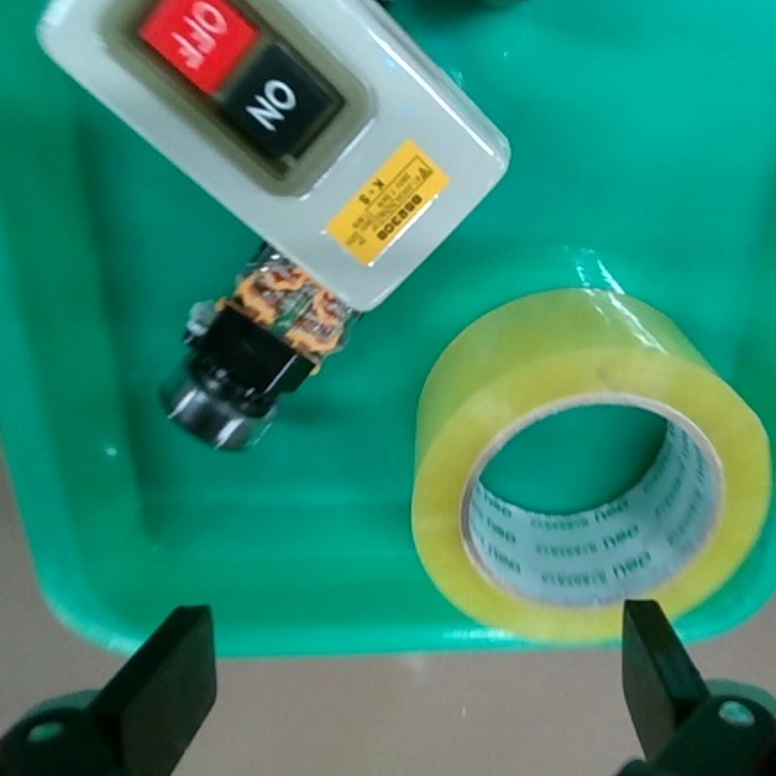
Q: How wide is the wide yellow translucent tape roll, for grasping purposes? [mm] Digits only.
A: 108
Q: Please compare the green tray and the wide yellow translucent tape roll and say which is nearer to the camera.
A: green tray
